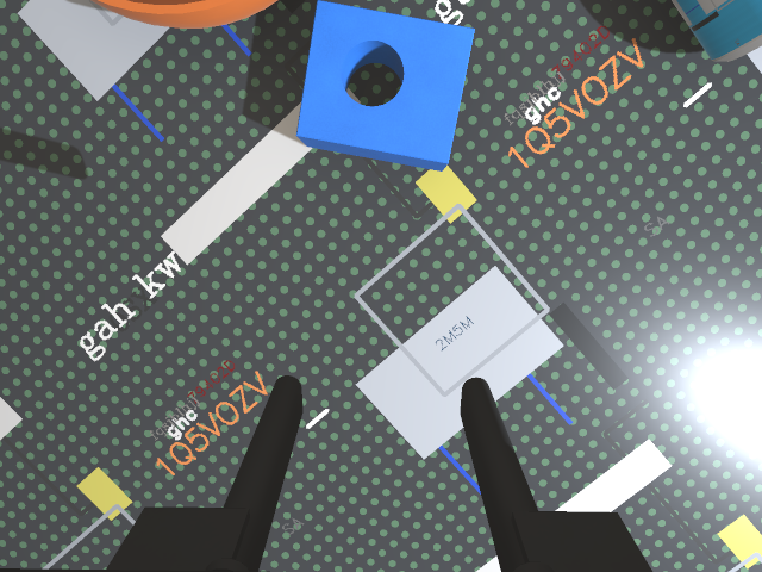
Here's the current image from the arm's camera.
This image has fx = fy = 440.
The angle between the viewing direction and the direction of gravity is 7 deg.
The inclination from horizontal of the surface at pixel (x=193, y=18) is 87 deg.
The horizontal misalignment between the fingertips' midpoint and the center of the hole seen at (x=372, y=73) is 4.6 inches.
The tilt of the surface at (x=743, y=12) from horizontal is 72 deg.
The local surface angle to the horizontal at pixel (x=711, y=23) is 87 deg.
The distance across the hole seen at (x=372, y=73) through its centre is 1.2 inches.
